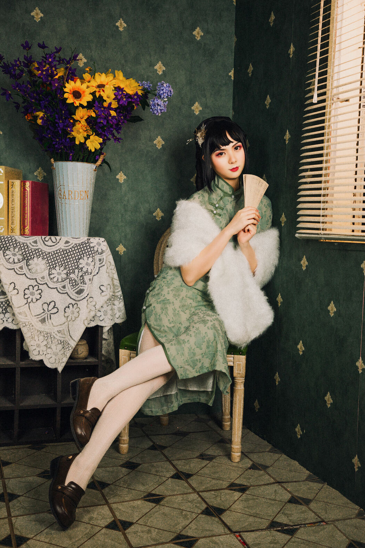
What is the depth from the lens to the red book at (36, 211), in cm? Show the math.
Edge pixels: (35, 181), (34, 235)
Real size parallel to the image plane ≈ 21.8 cm
Size in the image = √((35 - 34)² + (235 - 181)²) = 54 px
Focal length ≈ 680 px
Depth = focal length × real size / size in the image = 680 × 21.8 / 54 = 274.5 cm
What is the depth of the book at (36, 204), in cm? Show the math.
Edge pixels: (34, 181), (34, 235)
Real size parallel to the image plane ≈ 21.9 cm
Size in the image = 235 - 181 = 54 px
Depth = focal length × real size / size in the image = 680 × 21.9 / 54 = 275.8 cm
